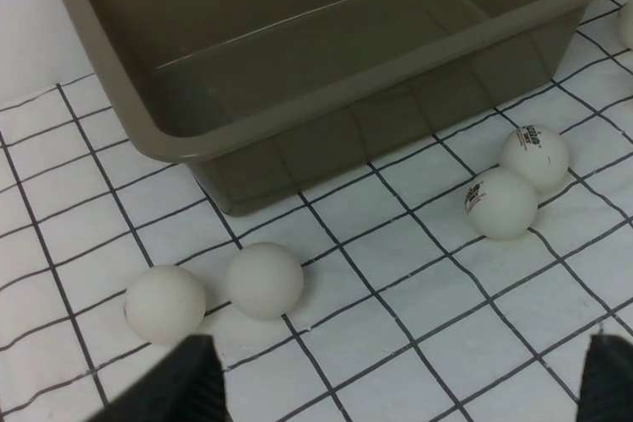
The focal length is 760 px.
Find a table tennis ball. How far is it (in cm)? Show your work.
Pixel: (165, 292)
Edges: (124, 305), (205, 305)
Size in the image = 205 - 124 = 81 px
Real size ≈ 3.9 cm
Depth = focal length × real size / size in the image = 760 × 3.9 / 81 = 36.6 cm
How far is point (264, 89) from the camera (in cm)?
51.2
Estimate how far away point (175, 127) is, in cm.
49.0
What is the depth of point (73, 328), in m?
0.404
